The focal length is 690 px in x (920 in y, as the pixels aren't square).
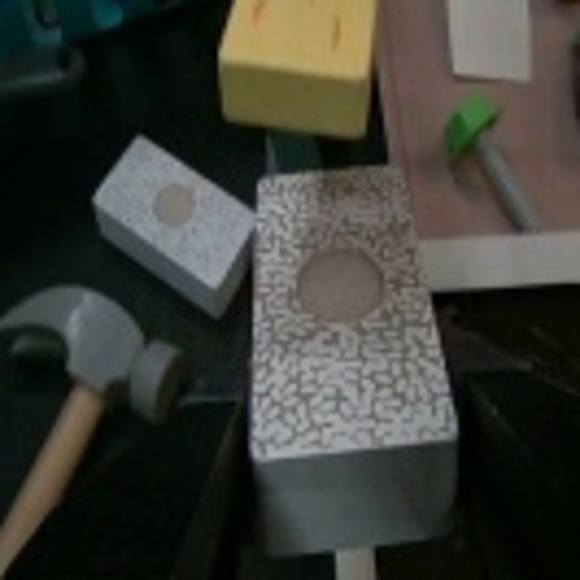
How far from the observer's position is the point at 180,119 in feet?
1.19

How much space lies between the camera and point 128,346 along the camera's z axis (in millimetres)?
284

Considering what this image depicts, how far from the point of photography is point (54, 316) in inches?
11.24

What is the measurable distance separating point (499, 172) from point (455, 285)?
0.07 m

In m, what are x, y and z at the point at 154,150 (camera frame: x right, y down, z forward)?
(-0.063, -0.050, 0.326)

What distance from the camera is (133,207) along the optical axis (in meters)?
0.31

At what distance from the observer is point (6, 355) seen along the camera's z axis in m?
0.31

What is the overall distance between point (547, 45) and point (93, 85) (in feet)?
0.85

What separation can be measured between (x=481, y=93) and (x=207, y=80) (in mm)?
153

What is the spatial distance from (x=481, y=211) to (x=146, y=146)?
0.552 ft

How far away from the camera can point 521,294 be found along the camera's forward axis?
0.29 meters

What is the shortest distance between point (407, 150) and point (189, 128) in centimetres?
11.5

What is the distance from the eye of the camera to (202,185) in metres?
0.32

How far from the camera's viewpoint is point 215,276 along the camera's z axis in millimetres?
299

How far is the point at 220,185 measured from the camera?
346mm

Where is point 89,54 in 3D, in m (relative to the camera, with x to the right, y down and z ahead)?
(-0.109, -0.097, 0.377)

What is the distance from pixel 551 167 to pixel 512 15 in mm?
83

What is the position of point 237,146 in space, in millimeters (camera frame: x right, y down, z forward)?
(-27, -56, 356)
